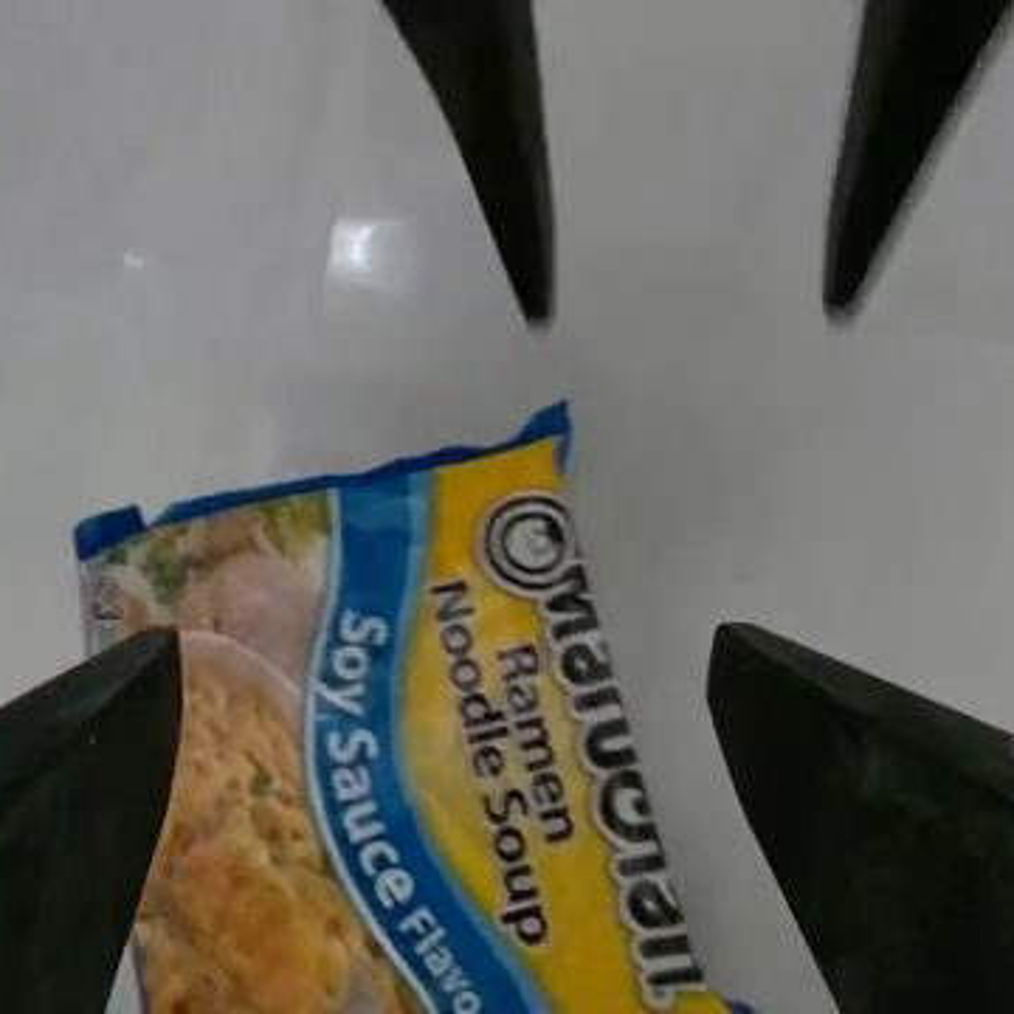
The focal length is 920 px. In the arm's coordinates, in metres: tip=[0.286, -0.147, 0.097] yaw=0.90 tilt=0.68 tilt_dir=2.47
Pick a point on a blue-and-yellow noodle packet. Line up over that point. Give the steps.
Blue-and-yellow noodle packet: at (412, 863)
Spot straight below the gripper: (434, 734)
Gap right in the image ≈ -0.005 m
Gap up in the image ≈ -0.023 m
Image right, in the arm's axes = (cos(yaw), sin(yaw)) = (cos(0.90), sin(0.90)) = (0.622, 0.783)
Image up, in the arm's axes = (-sin(yaw), cos(yaw)) = (-0.783, 0.622)
Move = gap right * image right + gap up * image up = -0.005 * (0.622, 0.783) + (-0.023) * (-0.783, 0.622) = (0.015, -0.018) m
New position = tip + move = (0.286, -0.147) + (0.015, -0.018) = (0.301, -0.165) m
Length of the move = sqrt(0.015^2 + (-0.018)^2) = 0.023 m
Lined up before moving (within 0.02 m)? 0.023 >= 0.02, so no
